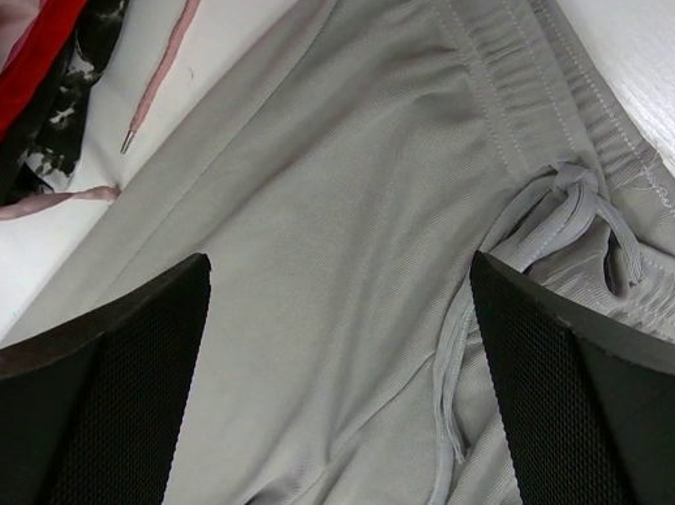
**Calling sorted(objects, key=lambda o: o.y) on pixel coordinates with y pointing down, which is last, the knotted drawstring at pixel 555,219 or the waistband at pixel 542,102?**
the knotted drawstring

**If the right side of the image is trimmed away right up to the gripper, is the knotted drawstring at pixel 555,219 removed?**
yes

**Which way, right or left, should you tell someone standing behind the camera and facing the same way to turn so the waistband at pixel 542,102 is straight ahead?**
right

